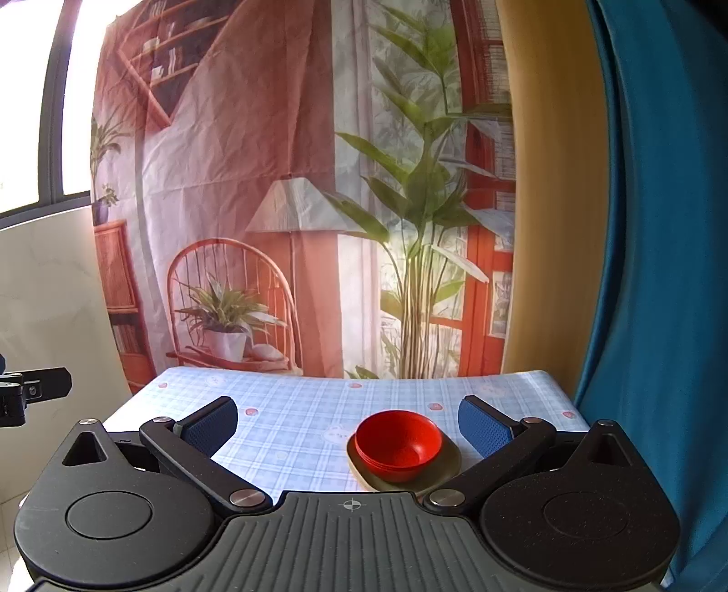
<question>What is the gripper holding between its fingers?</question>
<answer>nothing</answer>
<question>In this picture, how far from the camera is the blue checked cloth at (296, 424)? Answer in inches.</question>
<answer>23.6 in</answer>
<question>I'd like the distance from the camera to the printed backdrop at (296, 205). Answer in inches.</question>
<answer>29.6 in</answer>
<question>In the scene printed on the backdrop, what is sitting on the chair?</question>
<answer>a potted plant</answer>
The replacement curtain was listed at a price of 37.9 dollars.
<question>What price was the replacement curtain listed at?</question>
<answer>The replacement curtain was listed at 37.9 dollars.</answer>
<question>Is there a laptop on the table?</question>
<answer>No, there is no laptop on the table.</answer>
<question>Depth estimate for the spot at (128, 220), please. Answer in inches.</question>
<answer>34.1 in</answer>
